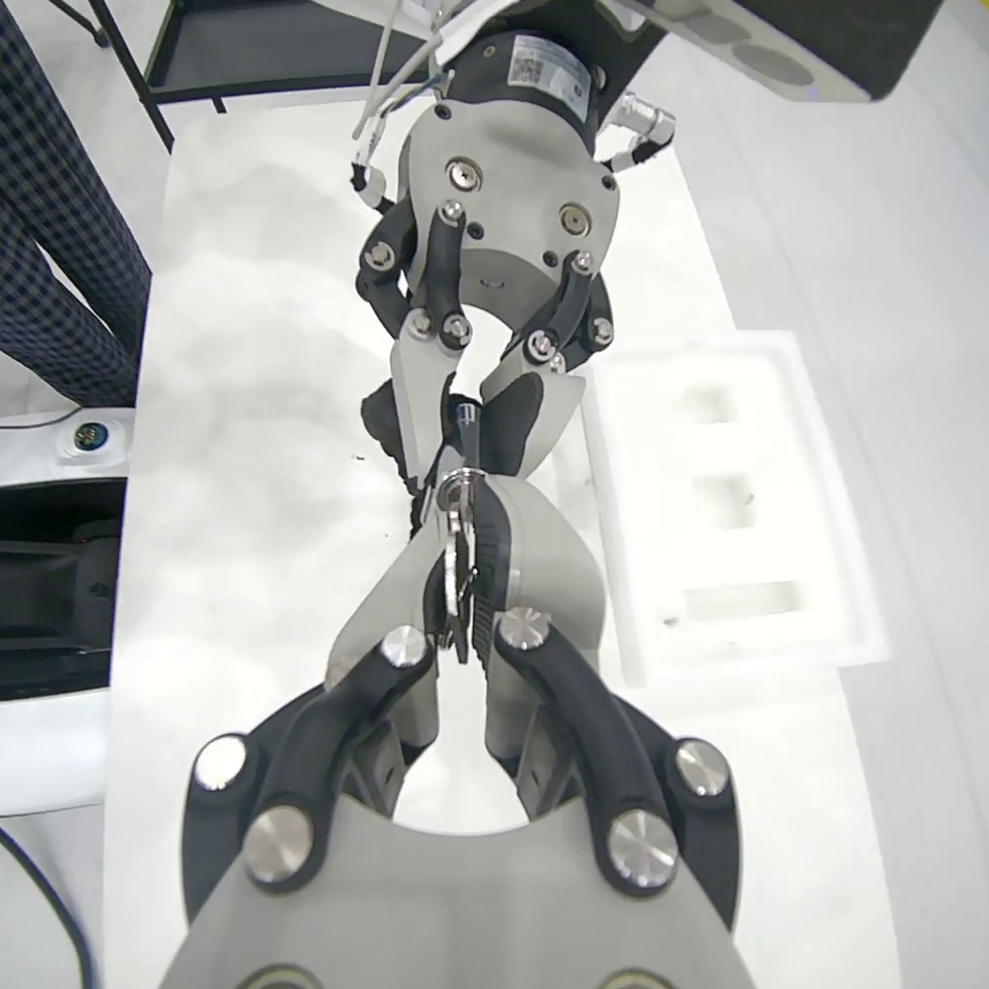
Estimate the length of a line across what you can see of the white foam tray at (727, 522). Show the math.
True size: about 29.3 cm
Edge pixels: (705, 339), (755, 672)
Size in pixels = sqrt((755 - 705)^2 + (672 - 339)^2) = 337 px
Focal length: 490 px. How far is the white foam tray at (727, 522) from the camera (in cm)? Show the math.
Depth = focal length * true size / size in pixels = 490 * 29.3 / 337 = 42.6 cm
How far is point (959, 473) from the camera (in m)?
1.121
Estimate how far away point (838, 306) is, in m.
1.256
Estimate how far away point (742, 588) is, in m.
0.386
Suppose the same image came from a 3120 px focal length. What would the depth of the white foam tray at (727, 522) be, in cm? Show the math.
Depth = focal length * true size / size in pixels = 3120 * 29.3 / 337 = 271.3 cm
